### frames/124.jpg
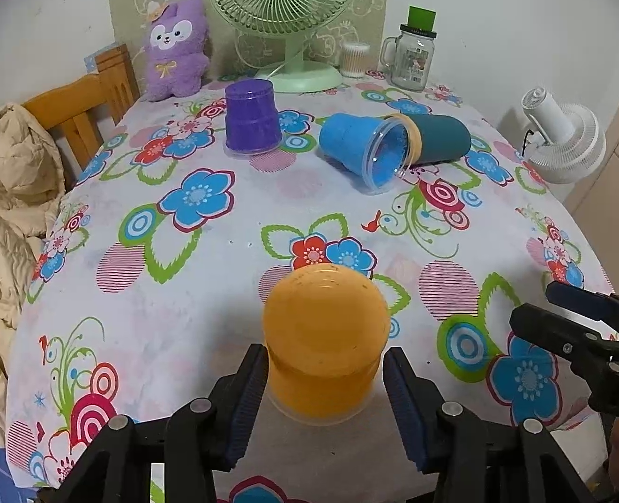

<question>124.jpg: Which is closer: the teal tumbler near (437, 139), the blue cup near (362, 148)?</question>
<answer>the blue cup</answer>
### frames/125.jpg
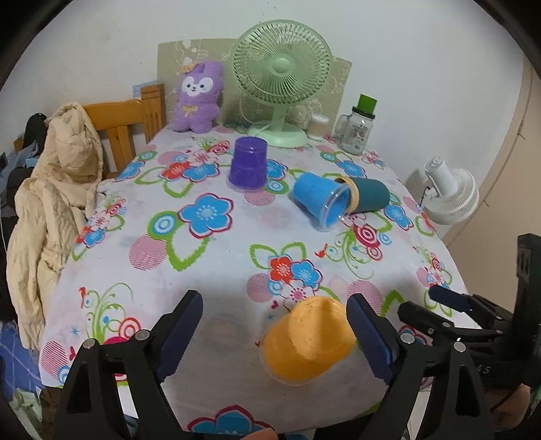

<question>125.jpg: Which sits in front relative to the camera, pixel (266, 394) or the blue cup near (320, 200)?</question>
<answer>pixel (266, 394)</answer>
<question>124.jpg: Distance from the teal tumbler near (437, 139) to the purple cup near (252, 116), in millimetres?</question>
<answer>about 206 millimeters</answer>
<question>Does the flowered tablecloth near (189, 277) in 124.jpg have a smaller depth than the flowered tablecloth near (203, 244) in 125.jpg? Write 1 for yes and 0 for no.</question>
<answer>1</answer>
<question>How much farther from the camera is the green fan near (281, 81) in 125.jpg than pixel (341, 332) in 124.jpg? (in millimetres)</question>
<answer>232 millimeters</answer>
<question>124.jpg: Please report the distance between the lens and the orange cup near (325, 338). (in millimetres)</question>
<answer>about 112 millimeters</answer>
